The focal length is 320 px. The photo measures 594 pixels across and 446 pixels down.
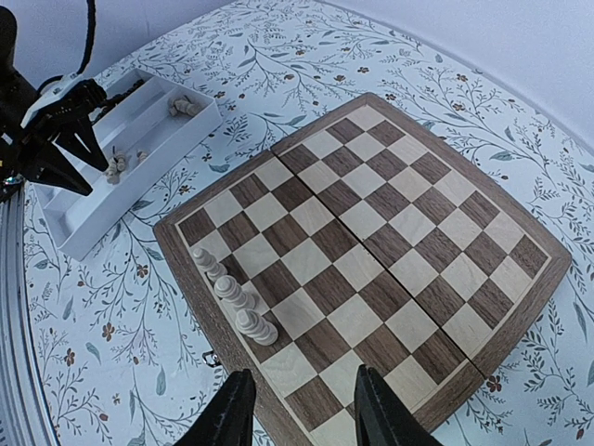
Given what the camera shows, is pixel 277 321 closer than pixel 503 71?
Yes

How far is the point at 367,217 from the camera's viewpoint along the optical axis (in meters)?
0.261

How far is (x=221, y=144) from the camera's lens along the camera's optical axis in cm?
37.3

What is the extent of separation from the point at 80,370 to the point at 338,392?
25.8 cm

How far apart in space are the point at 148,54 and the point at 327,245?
2.033ft

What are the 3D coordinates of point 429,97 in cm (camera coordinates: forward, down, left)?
(36.6, -16.0, -17.0)

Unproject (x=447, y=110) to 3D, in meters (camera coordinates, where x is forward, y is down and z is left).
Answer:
(0.350, -0.138, -0.187)

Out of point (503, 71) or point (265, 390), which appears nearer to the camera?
point (265, 390)

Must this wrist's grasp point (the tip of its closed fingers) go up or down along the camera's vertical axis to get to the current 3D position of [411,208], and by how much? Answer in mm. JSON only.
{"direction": "up", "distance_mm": 63}

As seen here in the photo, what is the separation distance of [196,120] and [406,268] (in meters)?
0.283

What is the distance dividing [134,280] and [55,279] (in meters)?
0.134

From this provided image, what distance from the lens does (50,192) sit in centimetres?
38.4

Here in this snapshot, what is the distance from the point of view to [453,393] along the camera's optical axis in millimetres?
178

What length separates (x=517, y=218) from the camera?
237 mm

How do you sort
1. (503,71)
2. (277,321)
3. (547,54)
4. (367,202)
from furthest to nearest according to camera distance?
(503,71) → (547,54) → (367,202) → (277,321)

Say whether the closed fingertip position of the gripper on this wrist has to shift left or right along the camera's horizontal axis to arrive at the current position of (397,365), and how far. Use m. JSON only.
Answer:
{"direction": "right", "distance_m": 0.067}

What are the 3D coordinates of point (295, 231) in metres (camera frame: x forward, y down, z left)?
(0.264, 0.009, 0.002)

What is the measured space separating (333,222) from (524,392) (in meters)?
0.220

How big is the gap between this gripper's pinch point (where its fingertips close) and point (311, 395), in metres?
0.123

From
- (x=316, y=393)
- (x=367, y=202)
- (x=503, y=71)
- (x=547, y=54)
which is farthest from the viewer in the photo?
(x=503, y=71)

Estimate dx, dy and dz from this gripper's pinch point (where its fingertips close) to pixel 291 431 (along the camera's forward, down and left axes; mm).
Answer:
(90, 92, 6)

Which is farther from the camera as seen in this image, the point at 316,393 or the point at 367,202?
the point at 367,202

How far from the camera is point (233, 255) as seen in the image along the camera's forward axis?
26.2 cm

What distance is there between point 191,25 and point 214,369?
0.728 metres

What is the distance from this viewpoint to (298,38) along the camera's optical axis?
493 mm

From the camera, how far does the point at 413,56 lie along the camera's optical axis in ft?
1.388

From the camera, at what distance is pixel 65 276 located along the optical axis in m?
0.308
